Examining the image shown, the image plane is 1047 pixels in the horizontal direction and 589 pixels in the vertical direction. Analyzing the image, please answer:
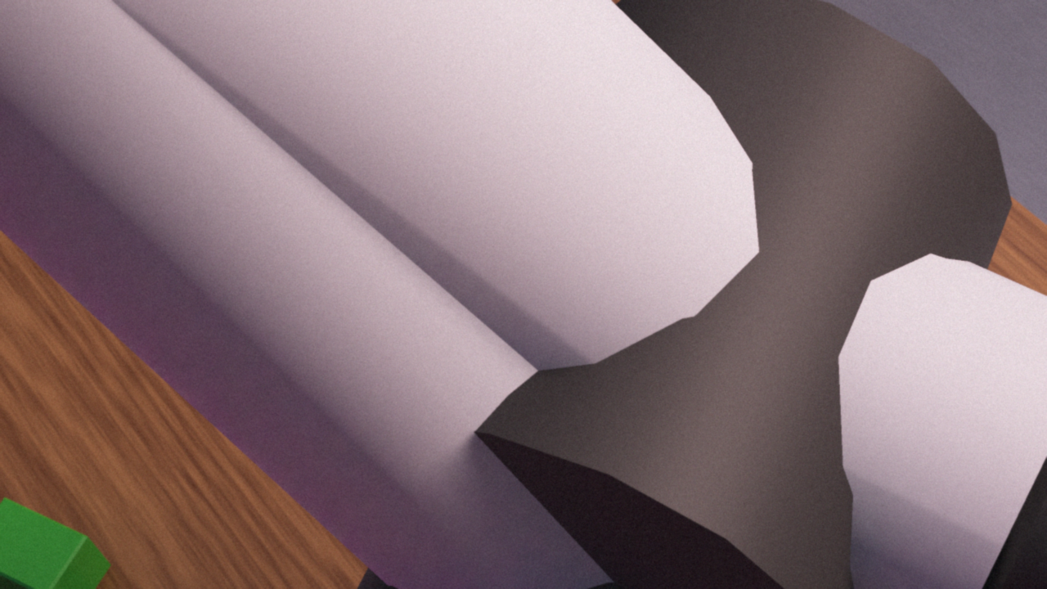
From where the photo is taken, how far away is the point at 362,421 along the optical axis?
11.32 inches

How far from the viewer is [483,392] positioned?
292 mm

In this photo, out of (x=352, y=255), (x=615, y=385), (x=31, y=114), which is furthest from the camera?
(x=615, y=385)

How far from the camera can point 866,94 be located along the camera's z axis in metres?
0.33

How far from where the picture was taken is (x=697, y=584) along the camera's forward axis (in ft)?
1.01

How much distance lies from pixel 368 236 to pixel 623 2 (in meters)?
0.11

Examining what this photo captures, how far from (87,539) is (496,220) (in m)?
0.34

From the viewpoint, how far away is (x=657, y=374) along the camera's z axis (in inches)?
11.52

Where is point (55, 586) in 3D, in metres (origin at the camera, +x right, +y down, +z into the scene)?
(-0.151, 0.094, 0.567)

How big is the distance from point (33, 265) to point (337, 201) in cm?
43.6

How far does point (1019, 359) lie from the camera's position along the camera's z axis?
305 mm

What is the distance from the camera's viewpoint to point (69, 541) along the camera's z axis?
574 millimetres

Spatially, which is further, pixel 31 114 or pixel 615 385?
pixel 615 385

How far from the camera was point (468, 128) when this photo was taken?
0.26 m

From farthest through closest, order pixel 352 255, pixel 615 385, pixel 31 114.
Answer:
pixel 615 385 → pixel 352 255 → pixel 31 114

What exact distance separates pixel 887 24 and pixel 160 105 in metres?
1.64

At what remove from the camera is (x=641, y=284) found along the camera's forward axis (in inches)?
11.45

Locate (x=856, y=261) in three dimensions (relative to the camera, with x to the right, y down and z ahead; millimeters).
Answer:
(59, -6, 312)

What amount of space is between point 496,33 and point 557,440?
6.8cm

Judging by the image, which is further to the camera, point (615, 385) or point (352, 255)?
point (615, 385)

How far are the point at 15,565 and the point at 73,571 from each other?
0.061ft

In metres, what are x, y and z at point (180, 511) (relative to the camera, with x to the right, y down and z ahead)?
(-0.117, 0.074, 0.602)
